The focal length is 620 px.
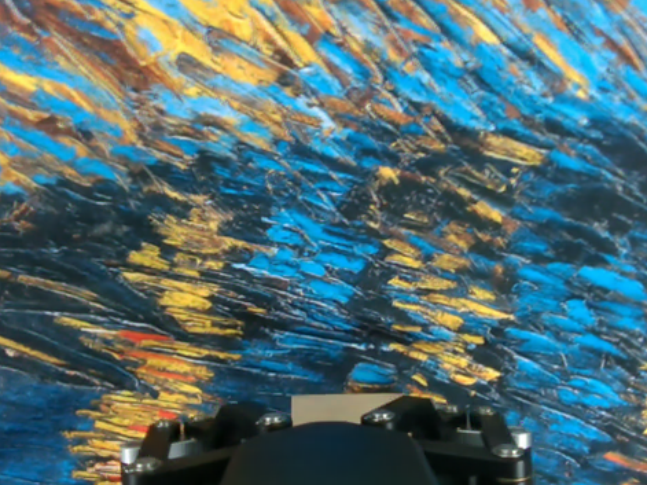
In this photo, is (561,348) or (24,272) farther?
(561,348)

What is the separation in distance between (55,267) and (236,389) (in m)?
0.11

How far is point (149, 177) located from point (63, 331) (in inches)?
3.52

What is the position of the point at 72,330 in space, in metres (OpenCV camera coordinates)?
(-0.128, 0.045, 0.317)

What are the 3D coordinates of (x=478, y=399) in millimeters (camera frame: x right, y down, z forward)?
(84, 85, 336)

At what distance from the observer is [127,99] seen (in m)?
0.31

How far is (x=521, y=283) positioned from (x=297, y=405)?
13.5cm

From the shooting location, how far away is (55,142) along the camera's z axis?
1.015 ft

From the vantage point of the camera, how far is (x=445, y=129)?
320 mm

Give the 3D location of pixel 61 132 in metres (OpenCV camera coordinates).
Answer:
(-0.129, -0.054, 0.309)

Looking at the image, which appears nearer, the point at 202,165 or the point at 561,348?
the point at 202,165

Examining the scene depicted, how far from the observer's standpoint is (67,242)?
0.32 metres

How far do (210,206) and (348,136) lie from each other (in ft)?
0.26

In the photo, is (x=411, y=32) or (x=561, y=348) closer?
(x=411, y=32)

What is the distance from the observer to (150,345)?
32.2 cm

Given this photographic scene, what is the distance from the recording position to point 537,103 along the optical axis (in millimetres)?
321

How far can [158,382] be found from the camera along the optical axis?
0.33m

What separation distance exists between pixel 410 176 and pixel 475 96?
2.07 inches

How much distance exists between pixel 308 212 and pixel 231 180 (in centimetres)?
4.2

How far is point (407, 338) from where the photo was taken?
0.33m

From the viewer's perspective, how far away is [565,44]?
1.044 feet
